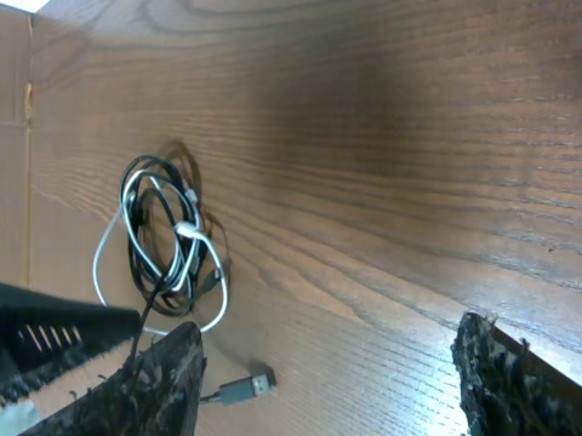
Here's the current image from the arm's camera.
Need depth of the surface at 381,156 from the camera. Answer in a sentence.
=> I'd say 0.224 m.
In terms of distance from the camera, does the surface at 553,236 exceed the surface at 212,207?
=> Nope
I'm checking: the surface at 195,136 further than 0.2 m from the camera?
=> Yep
